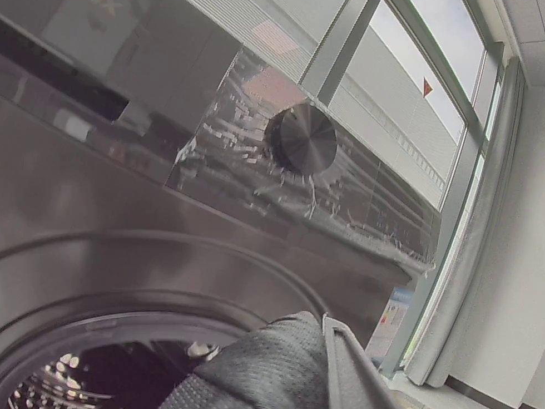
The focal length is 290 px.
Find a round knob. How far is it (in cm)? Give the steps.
Pixel: (301, 136)
Edge pixels: (289, 108), (317, 172)
Apparent span = √((317 − 289)² + (172 − 108)²) = 70 px
Actual span ≈ 5.5 cm
Distance from the camera = focal length × actual span / apparent span = 290 × 5.5 / 70 = 22.8 cm
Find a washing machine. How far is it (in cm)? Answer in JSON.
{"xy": [93, 192], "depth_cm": 15.5}
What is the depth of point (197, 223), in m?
0.20
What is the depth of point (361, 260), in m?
0.30
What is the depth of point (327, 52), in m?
1.15
